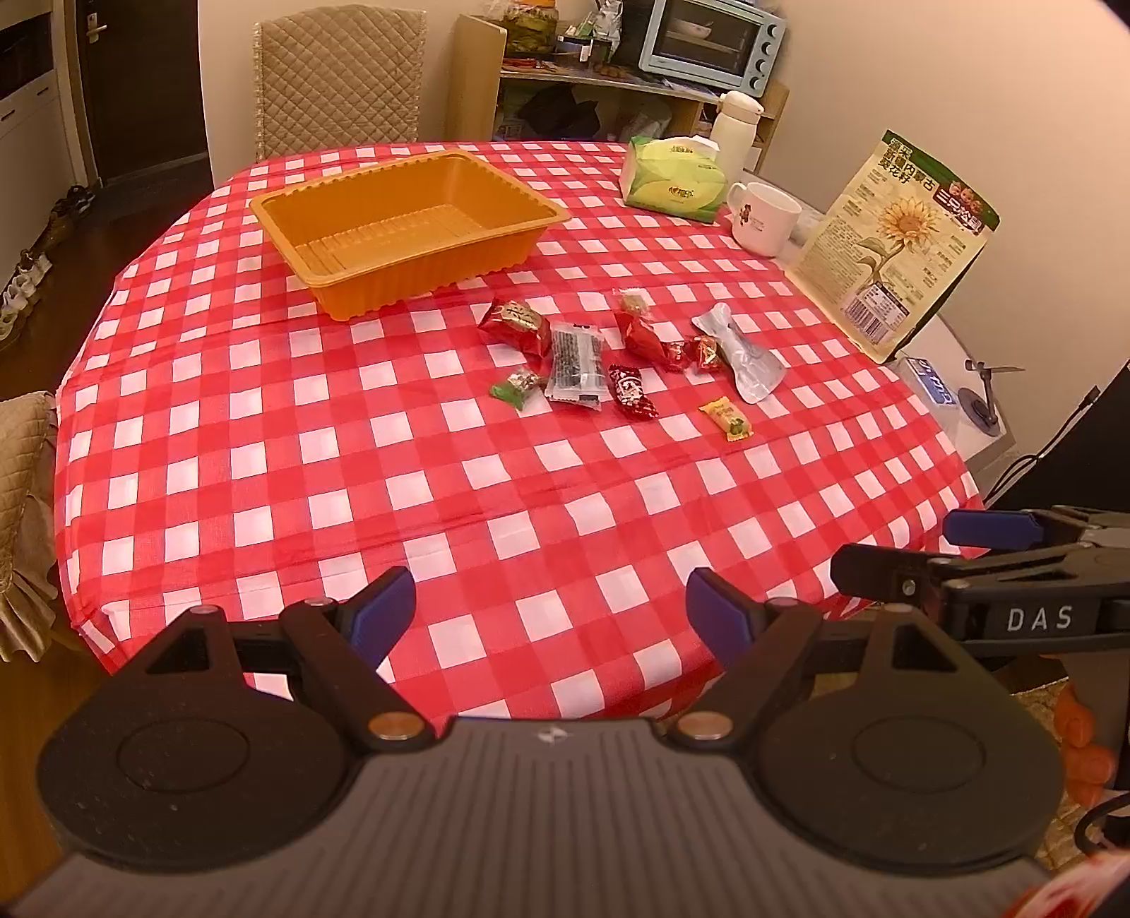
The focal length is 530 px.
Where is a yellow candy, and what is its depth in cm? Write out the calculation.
Pixel: (725, 419)
Opposite edges: (711, 401), (746, 439)
Span in the image = √((746 - 711)² + (439 - 401)²) = 52 px
Physical span ≈ 4.4 cm
Depth = focal length · physical span / span in the image = 530 · 4.4 / 52 = 44.8 cm
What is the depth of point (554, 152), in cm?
76.5
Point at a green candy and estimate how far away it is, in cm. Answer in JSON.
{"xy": [513, 387], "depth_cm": 40.4}
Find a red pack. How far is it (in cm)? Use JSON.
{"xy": [515, 325], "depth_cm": 42.4}
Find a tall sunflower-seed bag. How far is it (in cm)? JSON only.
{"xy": [901, 243], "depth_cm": 50.0}
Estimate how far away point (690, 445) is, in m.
0.406
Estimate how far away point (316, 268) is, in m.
0.476
